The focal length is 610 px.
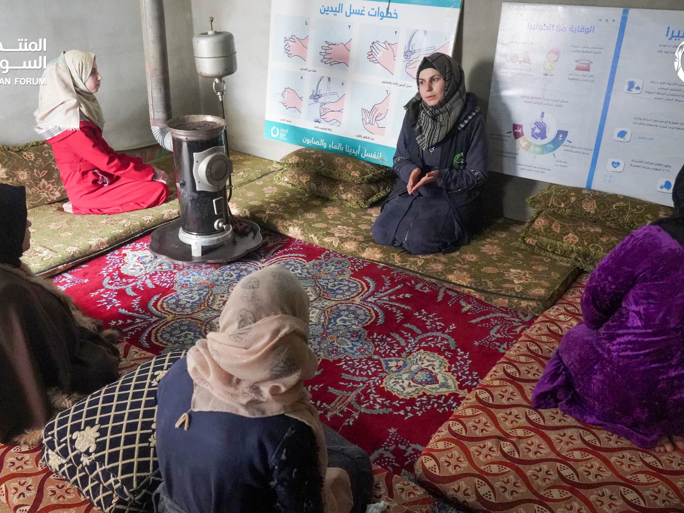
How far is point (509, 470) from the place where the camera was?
2.08m

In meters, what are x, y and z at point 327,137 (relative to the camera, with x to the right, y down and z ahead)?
(-0.12, -0.91, 4.65)

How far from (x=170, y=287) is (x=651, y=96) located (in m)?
2.85

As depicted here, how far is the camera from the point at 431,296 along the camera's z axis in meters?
3.31

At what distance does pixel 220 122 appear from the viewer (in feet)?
11.6

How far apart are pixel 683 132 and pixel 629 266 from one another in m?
1.76

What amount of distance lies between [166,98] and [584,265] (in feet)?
8.85

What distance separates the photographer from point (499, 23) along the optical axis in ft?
12.3

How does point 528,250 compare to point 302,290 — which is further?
point 528,250

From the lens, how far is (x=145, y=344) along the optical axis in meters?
2.87

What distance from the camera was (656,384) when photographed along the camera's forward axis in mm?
2055

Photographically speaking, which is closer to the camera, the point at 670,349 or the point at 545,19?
the point at 670,349

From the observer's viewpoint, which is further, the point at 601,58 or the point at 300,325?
the point at 601,58

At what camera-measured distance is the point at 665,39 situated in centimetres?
327

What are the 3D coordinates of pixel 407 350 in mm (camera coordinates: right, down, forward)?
(304, 438, 2859)

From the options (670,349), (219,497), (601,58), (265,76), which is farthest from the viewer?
(265,76)

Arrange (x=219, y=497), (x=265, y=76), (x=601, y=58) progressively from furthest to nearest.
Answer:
(x=265, y=76) > (x=601, y=58) > (x=219, y=497)

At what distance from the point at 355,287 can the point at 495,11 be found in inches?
75.1

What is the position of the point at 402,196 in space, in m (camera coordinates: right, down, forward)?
(0.38, -0.38, 3.85)

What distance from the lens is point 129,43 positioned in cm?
477

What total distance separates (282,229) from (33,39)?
219 centimetres

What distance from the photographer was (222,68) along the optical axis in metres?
3.58

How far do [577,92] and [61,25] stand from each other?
350cm
